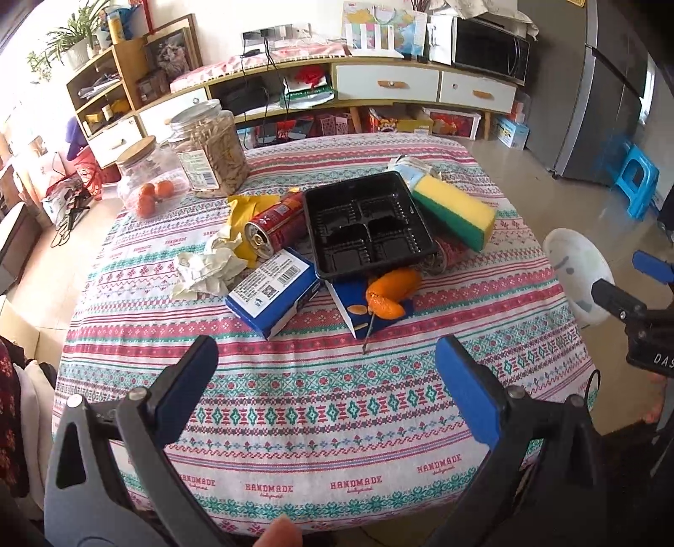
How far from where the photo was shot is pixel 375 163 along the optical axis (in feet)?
1.363

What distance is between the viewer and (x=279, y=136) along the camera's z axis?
39.50 inches

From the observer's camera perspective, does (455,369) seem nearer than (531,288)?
Yes

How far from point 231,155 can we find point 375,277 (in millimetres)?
298

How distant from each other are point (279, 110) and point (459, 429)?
1140 mm

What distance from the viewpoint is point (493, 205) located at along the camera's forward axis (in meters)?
0.344

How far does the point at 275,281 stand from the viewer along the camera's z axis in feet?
0.827

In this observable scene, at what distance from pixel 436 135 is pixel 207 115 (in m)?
1.210

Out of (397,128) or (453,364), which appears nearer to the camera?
(453,364)

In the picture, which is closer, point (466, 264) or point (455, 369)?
point (455, 369)

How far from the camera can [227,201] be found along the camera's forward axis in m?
0.378

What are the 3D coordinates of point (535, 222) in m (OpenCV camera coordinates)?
(0.797, -0.161, 0.739)

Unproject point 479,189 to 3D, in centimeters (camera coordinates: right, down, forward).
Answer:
(26.0, -12.8, 37.1)

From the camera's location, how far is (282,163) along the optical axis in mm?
428

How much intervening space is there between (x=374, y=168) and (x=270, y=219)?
22.8 centimetres

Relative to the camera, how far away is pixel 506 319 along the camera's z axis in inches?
8.96

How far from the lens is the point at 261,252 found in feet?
0.947

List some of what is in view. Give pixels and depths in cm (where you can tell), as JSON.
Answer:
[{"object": "red can", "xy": [276, 229], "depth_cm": 26.6}, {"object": "black plastic tray", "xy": [367, 229], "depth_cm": 24.9}, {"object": "yellow-green sponge", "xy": [455, 211], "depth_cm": 21.8}, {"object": "white bin", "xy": [575, 269]}, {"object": "patterned cloth", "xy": [320, 404], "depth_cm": 20.1}, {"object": "blue-white box", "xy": [274, 293], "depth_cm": 24.4}]
